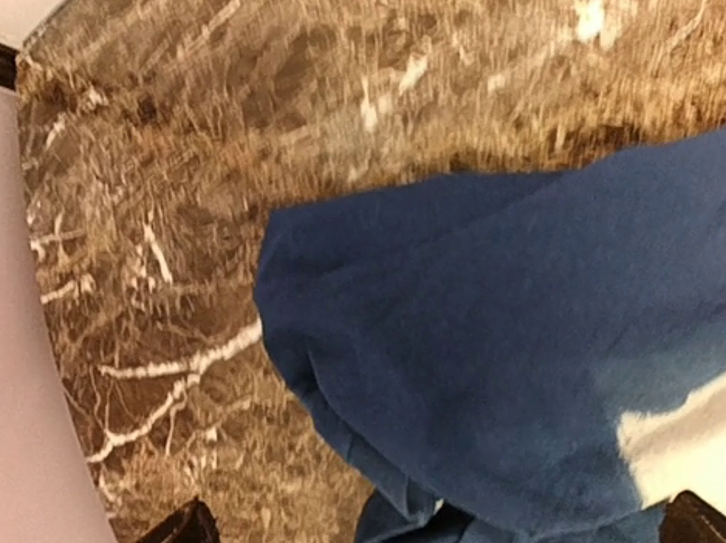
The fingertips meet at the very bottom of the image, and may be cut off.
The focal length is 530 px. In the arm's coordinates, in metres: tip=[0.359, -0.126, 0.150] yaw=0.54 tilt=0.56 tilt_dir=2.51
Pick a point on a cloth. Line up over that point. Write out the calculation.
Cloth: pixel (537, 351)
Where the gripper would land: (514, 403)
Error right in the picture ≈ 0.012 m
Error up in the picture ≈ 0.026 m
Picture right, in the arm's axes = (cos(yaw), sin(yaw)) = (cos(0.54), sin(0.54)) = (0.858, 0.514)
Picture up, in the arm's axes = (-sin(yaw), cos(yaw)) = (-0.514, 0.858)
Move = error right × picture right + error up × picture up = 0.012 × (0.858, 0.514) + 0.026 × (-0.514, 0.858) = (-0.003, 0.028) m
New position = tip + move = (0.359, -0.126) + (-0.003, 0.028) = (0.356, -0.098) m
Distance to move = √((-0.003)² + 0.028²) = 0.028 m
Already lined up (within 0.02 m)? 0.028 ≥ 0.02, so no
